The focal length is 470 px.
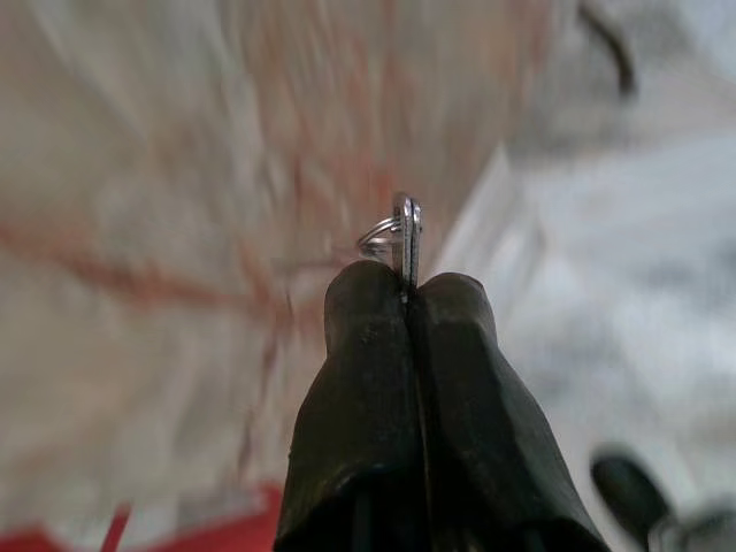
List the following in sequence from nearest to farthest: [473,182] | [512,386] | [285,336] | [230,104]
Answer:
[512,386] < [230,104] < [285,336] < [473,182]

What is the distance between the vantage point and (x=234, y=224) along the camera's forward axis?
0.26 m

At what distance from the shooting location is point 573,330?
662 mm

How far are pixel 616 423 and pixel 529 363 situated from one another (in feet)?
0.43

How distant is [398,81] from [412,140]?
56 mm

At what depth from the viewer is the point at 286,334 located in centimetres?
34.9

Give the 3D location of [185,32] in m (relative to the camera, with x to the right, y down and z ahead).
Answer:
(-0.077, -0.102, 0.197)

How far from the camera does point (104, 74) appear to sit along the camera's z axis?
17.9 cm

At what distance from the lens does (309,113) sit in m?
0.27

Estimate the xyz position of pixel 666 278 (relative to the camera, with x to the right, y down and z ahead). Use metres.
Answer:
(0.411, 0.005, 0.639)

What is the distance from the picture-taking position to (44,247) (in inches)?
7.42

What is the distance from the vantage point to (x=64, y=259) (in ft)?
0.65

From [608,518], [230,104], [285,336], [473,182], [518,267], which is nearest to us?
[230,104]

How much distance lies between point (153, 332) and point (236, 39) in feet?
0.51

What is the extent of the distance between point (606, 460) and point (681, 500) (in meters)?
0.09

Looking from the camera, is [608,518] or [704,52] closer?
[608,518]

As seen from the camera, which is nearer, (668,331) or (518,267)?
(668,331)

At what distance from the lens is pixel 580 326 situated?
26.00 inches

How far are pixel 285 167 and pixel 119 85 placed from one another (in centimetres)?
10.5

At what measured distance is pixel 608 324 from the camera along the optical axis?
2.124ft

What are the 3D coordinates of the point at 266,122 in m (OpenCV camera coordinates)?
(-0.055, -0.082, 0.250)

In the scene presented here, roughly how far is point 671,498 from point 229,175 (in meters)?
0.64

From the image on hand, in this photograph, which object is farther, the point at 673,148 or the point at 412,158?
the point at 673,148
